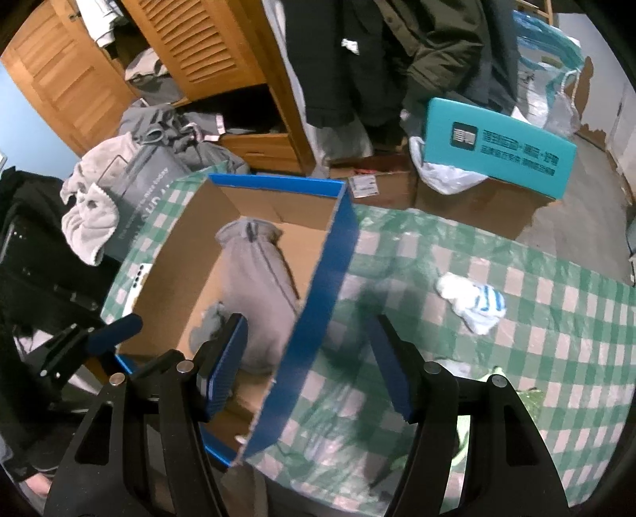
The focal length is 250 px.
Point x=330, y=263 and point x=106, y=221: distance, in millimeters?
They're about 532 millimeters apart.
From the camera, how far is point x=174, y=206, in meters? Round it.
I'd estimate 0.52 meters.
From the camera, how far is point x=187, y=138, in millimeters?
I'd estimate 823 millimeters.
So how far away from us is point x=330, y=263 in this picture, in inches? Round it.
The camera is 10 inches from point x=330, y=263.
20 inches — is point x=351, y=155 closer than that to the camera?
No
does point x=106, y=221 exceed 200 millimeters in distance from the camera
Yes
